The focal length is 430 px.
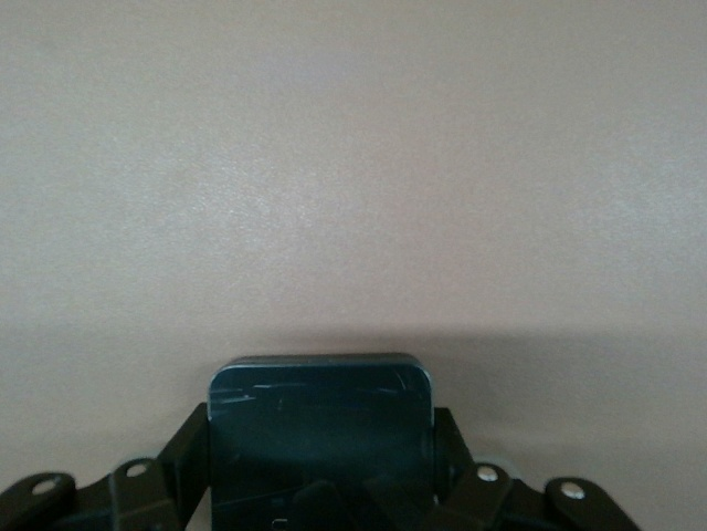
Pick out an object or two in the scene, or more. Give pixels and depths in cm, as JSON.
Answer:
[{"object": "black phone", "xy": [317, 399], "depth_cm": 13.9}]

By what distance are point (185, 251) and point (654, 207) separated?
174 millimetres

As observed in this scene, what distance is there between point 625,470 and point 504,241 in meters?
0.09

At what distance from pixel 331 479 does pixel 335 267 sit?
7.1 centimetres

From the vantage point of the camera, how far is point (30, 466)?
15.3 centimetres

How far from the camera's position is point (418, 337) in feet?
0.51

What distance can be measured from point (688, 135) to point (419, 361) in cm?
13.1

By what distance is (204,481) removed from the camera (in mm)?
138

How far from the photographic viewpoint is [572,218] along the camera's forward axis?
157mm

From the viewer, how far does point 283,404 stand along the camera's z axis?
0.14 meters

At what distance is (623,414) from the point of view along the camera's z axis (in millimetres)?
154

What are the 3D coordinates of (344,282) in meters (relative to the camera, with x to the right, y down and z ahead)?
(-0.004, 0.006, 0.156)

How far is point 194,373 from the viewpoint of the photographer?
6.08 inches

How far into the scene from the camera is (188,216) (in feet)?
0.51

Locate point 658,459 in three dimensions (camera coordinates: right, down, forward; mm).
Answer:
(109, 69, 153)
